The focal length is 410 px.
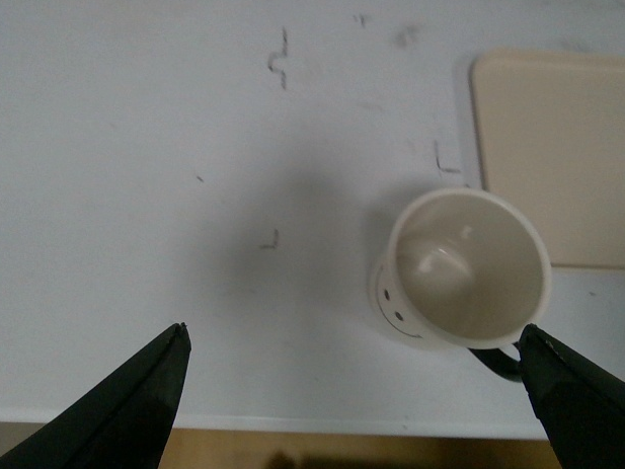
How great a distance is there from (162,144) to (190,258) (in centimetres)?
10.5

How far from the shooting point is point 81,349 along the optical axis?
269 mm

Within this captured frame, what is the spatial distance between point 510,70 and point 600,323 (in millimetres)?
244

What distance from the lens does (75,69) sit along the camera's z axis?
1.171 ft

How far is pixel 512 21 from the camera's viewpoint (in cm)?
41.3

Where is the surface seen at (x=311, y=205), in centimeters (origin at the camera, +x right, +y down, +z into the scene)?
(-0.1, -2.3, 32.4)

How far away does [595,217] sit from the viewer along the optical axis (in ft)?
1.106

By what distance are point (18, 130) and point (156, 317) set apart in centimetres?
20.3

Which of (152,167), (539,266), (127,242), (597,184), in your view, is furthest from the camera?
(597,184)

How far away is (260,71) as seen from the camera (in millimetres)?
369

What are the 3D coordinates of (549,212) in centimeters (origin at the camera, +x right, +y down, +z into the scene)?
(19.7, -1.9, 33.6)

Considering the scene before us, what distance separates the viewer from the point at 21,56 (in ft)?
1.177

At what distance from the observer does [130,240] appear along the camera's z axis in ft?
0.987

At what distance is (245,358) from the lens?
0.903 feet

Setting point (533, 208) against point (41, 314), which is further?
point (533, 208)

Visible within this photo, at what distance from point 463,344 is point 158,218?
23.2cm

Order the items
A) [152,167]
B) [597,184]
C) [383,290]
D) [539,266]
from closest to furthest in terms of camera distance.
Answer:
[539,266] < [383,290] < [152,167] < [597,184]

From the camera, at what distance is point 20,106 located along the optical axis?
1.113ft

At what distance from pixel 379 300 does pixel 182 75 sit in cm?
26.2

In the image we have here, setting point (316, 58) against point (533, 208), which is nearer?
point (533, 208)

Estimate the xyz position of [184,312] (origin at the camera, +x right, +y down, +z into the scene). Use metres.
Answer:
(-0.090, 0.055, 0.284)

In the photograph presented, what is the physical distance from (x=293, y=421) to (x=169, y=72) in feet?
1.012

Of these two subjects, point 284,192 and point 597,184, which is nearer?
point 284,192
